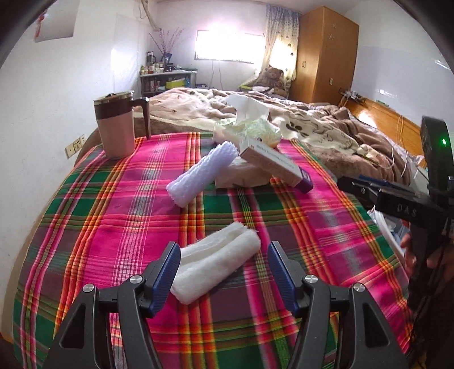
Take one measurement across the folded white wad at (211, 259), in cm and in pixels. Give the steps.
True span ≈ 4.2 cm
Endpoints: (197, 241), (226, 277)
Span in the image = sqrt((226 - 197)^2 + (277 - 241)^2) = 46 px
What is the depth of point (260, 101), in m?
1.22
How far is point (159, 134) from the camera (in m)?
0.51
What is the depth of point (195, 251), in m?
0.15
